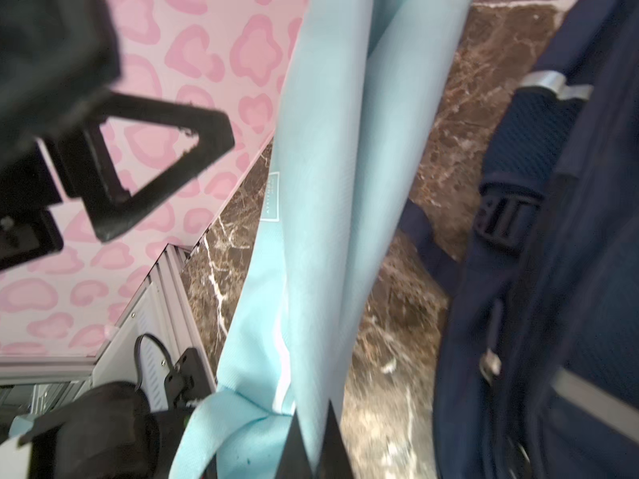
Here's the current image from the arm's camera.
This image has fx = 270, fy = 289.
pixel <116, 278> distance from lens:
49cm
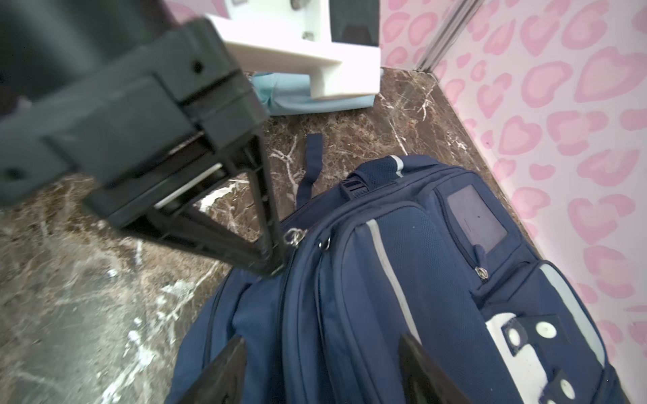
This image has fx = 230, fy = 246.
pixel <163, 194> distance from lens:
8cm
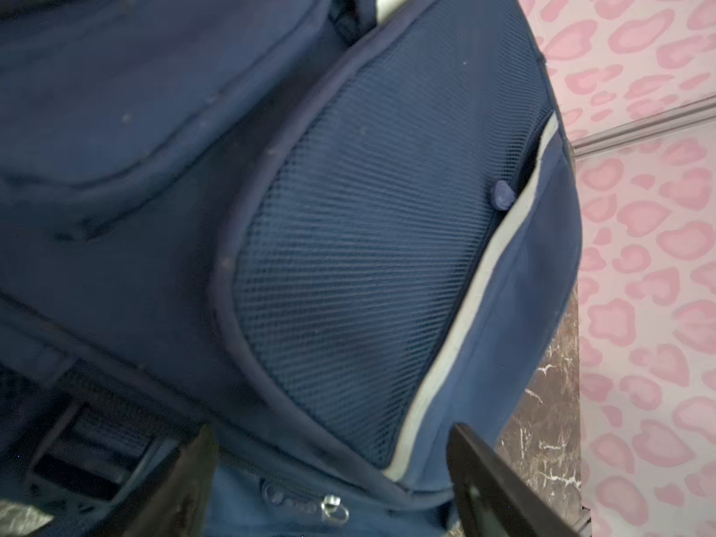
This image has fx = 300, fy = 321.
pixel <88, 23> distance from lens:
7cm
